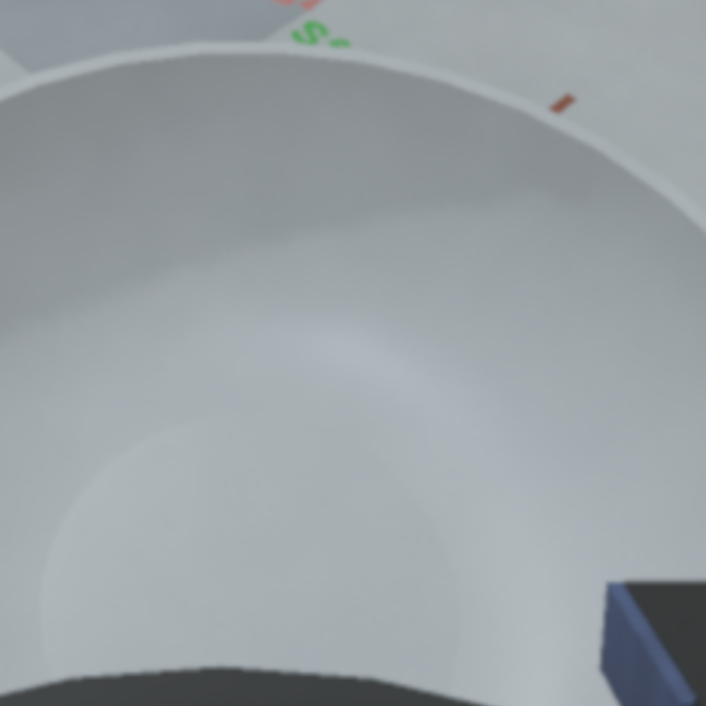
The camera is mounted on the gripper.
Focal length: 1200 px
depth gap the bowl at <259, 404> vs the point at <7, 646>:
3.0 cm.
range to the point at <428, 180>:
22.3 cm.
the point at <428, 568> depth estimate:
20.8 cm.
